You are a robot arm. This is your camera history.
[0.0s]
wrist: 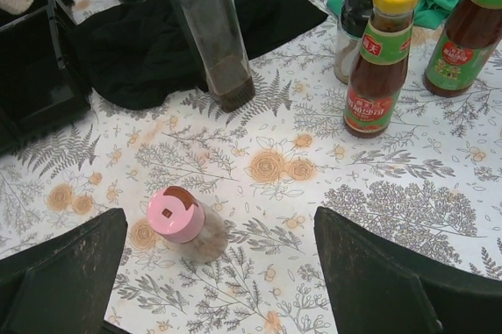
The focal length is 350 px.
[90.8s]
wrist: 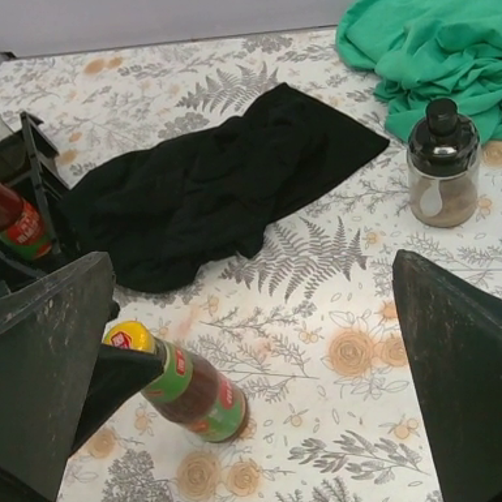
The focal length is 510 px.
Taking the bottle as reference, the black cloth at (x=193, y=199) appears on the left side in the photo.
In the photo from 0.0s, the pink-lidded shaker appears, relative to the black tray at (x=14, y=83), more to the right.
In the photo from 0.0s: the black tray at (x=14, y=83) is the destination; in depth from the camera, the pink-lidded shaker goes farther
